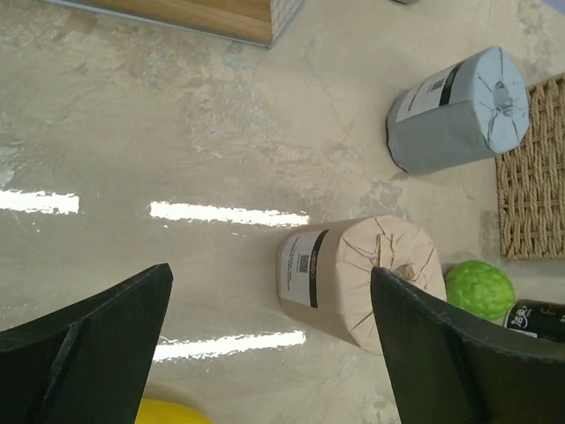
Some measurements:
Q1. Were the tan paper-wrapped roll and the green fruit at (478, 286) swapped, would the camera then see the tan paper-wrapped roll to the right or left of the green fruit at (478, 286)?
A1. Right

Q2. From the camera's view, does putting your hand on the right side of the green fruit at (478, 286) and pushing move the green fruit at (478, 286) toward the tan paper-wrapped roll?
A2. Yes

Q3. If a ripple spread out evenly in all directions from the camera, which object would it pass second, the green fruit at (478, 286) or the tan paper-wrapped roll?
A3. The green fruit

